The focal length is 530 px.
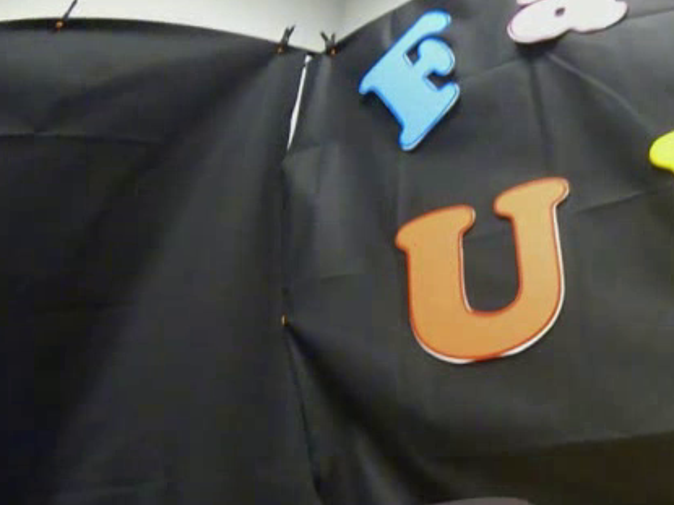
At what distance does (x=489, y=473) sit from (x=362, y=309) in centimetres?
37.0

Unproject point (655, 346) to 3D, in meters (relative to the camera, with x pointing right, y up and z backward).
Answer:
(0.379, -0.123, -0.519)

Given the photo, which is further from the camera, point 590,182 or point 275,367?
point 275,367

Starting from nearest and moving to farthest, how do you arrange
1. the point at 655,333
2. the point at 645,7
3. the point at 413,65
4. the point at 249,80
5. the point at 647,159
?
the point at 655,333 → the point at 647,159 → the point at 645,7 → the point at 413,65 → the point at 249,80

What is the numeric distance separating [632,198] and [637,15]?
37.6 centimetres

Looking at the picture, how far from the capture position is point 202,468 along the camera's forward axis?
82.4 cm

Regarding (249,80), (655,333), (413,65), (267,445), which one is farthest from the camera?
(249,80)

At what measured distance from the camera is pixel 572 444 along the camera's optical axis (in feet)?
1.821

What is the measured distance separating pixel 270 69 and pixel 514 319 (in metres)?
0.958

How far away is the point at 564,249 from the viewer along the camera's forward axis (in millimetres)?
658

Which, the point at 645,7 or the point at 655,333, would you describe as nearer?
the point at 655,333

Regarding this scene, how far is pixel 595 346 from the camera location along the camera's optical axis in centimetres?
57.6

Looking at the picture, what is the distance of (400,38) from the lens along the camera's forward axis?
108.0 centimetres

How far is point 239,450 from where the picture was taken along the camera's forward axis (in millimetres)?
854

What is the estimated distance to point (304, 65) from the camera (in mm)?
1289

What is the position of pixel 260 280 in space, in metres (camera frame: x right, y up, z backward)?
(-0.152, -0.052, -1.013)

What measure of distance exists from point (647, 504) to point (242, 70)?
4.255 ft

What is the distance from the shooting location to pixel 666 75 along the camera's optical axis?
23.23 inches

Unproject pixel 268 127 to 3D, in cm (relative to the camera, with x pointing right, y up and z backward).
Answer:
(-18.5, 32.3, -117.1)

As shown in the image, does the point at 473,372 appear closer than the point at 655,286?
No

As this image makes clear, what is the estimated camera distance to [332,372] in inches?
34.68

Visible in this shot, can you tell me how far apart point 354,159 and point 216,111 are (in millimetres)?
374

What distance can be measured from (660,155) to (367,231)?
1.715 ft
